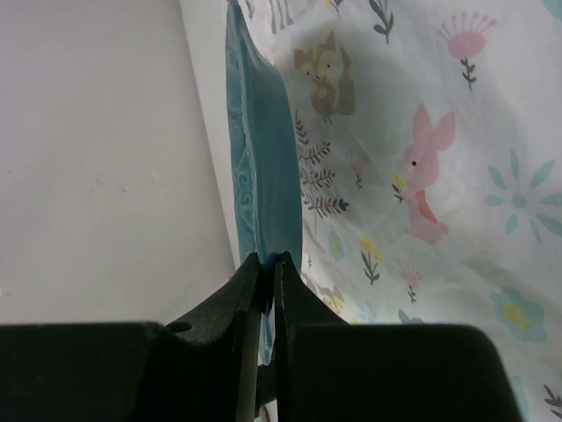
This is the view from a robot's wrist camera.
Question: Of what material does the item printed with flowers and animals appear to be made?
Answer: Soft woven fabric

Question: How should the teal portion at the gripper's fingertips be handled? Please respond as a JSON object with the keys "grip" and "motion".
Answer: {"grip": "pinch the edge gently but securely", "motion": "lift slowly and avoid abrupt pulling"}

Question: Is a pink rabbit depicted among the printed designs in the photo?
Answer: Yes, a pink rabbit is depicted among the printed designs.

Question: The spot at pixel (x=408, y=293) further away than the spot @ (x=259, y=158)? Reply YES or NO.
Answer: YES

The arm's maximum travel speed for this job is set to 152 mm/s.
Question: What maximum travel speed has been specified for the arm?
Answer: 152 mm/s

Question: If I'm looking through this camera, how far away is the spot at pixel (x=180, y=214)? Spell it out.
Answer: seven hundred fifty-two millimetres

